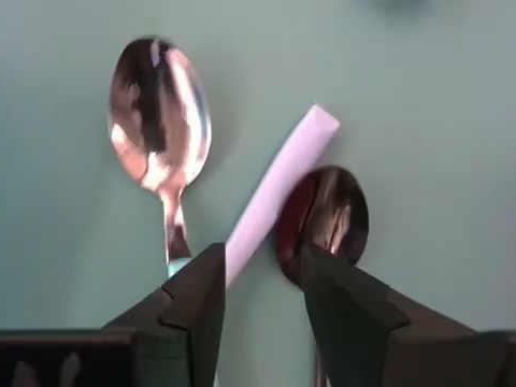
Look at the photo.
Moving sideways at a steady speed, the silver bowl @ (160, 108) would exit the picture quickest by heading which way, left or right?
left

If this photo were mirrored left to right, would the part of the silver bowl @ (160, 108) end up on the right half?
yes

